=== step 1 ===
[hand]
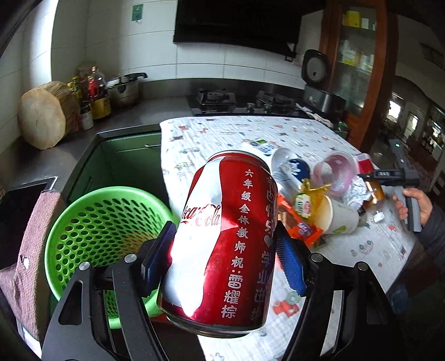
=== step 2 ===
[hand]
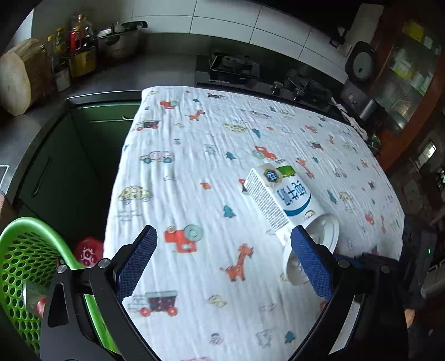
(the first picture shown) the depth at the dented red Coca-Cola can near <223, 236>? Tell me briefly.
About 7.8 cm.
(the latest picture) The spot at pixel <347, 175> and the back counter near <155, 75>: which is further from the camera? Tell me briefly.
The back counter near <155, 75>, I'd say.
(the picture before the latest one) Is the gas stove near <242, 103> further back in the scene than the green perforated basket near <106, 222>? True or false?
true
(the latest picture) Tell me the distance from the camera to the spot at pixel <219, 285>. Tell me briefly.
16.2 cm from the camera.
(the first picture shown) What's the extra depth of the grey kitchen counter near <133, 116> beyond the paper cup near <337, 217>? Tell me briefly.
46.3 cm.
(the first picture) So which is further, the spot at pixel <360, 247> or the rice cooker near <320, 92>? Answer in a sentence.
The rice cooker near <320, 92> is deeper.
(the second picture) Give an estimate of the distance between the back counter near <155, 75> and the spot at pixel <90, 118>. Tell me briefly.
26.6 cm or so.
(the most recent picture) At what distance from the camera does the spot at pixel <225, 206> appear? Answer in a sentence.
The spot at pixel <225, 206> sits about 22.5 cm away.
